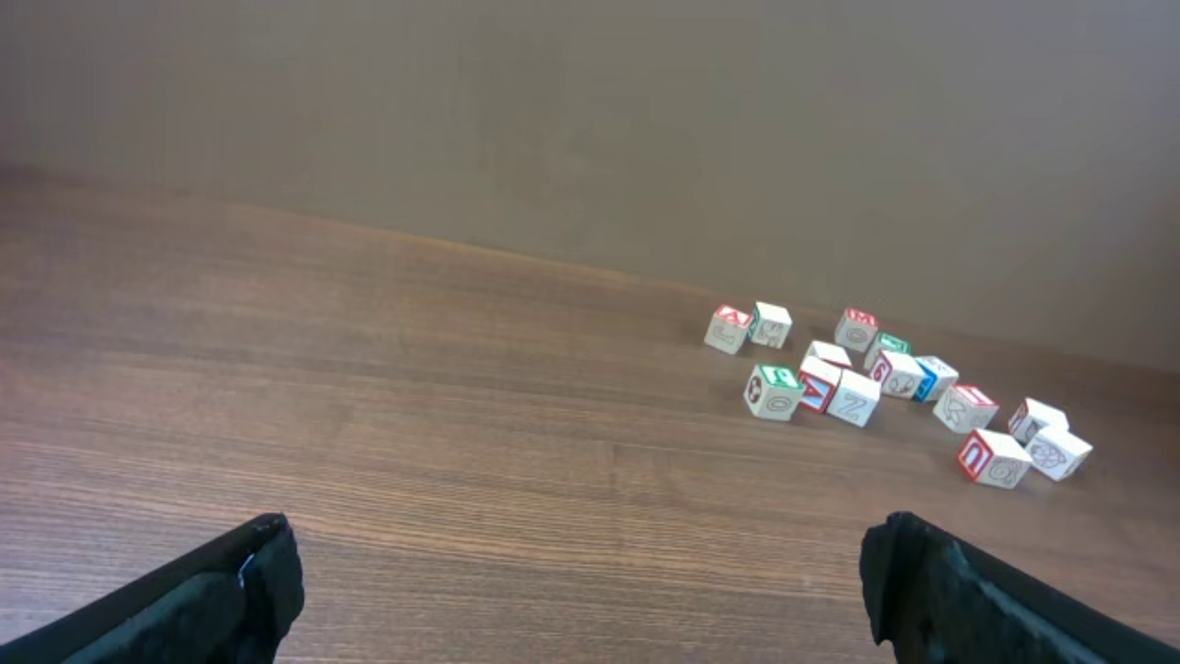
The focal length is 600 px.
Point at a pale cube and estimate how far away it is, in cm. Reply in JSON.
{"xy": [992, 458], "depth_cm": 42.8}
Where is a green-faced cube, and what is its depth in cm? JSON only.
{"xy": [771, 386], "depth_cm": 44.0}
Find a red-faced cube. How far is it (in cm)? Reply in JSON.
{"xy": [858, 321], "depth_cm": 58.2}
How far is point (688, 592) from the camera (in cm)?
30.0
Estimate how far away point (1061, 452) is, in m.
0.459
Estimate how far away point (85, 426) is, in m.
0.304
